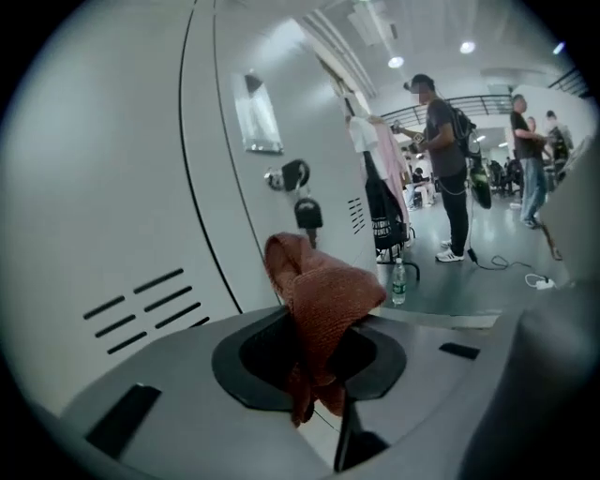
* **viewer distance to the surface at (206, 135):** 6.9 centimeters.
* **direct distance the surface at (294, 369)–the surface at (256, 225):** 11.3 centimeters.
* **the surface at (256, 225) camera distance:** 9.7 centimeters.
